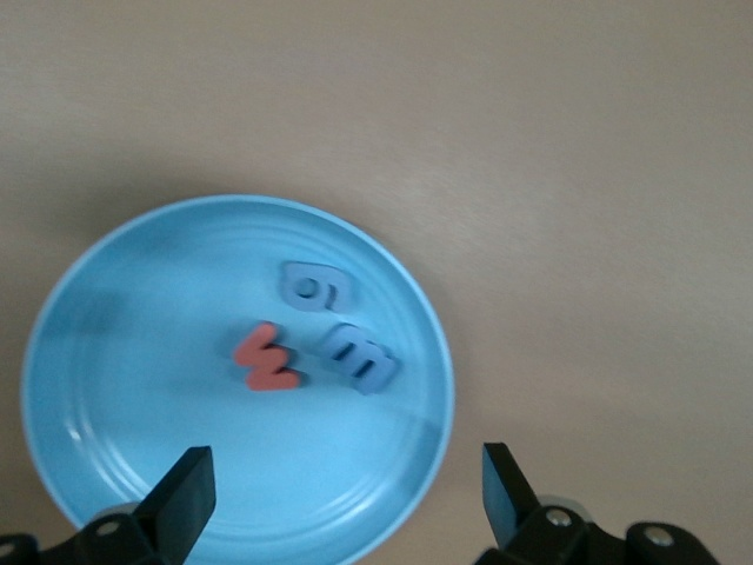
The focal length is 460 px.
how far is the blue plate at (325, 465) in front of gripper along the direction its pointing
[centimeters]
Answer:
7.4 cm.
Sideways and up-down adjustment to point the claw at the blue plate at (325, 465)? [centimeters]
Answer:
Left: 1.7 cm; down: 4.6 cm.
